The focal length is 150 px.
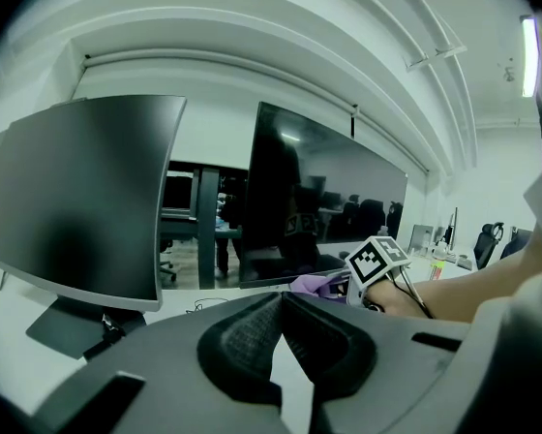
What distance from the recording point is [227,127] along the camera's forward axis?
62.0 centimetres

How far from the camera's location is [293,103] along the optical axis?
71.1 centimetres

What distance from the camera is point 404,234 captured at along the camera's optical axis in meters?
1.303

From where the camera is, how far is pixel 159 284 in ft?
0.545

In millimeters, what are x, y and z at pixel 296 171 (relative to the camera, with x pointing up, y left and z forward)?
(92, -51, 287)

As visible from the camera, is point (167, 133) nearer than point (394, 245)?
Yes

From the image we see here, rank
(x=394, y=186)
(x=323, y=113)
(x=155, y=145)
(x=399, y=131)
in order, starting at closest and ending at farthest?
1. (x=155, y=145)
2. (x=394, y=186)
3. (x=323, y=113)
4. (x=399, y=131)

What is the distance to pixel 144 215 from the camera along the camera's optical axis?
0.163 m

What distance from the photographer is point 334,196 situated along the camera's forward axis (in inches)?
13.02

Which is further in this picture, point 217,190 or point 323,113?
point 323,113

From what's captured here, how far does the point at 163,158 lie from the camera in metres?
0.177

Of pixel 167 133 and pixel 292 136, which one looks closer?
pixel 167 133

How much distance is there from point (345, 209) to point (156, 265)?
401 millimetres

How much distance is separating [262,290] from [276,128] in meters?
0.467

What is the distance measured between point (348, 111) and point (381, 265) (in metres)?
1.136

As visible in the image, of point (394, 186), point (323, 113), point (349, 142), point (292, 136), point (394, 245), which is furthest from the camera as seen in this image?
point (323, 113)

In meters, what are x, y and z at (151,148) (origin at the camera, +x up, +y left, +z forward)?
(0.098, 0.173, 0.169)

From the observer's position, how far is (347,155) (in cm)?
32.6

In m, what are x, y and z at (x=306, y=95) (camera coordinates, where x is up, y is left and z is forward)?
(0.745, -0.203, 0.729)

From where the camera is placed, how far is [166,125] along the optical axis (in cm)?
17.9

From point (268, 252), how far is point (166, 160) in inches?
9.51

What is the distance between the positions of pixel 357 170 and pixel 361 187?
0.167ft
